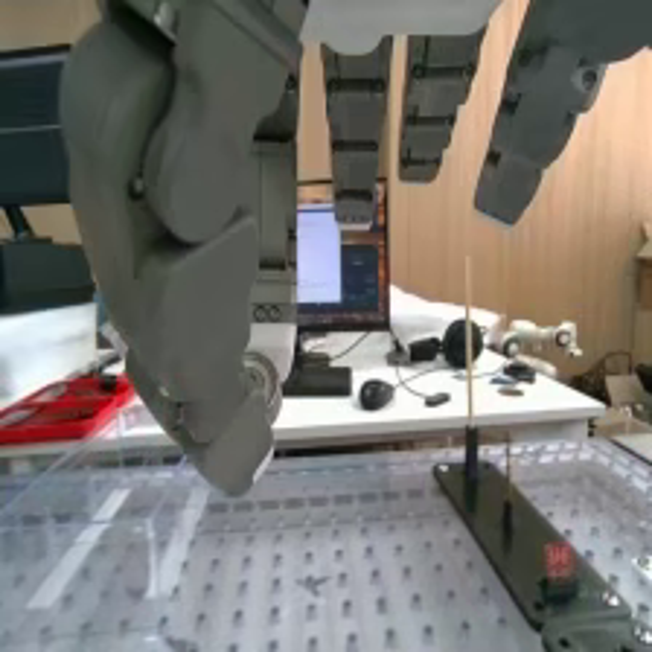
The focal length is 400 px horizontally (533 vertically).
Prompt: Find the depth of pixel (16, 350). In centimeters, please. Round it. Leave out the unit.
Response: 96

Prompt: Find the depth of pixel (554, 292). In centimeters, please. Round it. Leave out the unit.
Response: 284

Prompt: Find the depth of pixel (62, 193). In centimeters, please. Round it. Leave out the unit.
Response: 109

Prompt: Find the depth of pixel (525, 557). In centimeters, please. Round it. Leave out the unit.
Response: 30

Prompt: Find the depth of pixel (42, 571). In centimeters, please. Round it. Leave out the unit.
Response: 30

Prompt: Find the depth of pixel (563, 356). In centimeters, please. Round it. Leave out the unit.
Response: 289

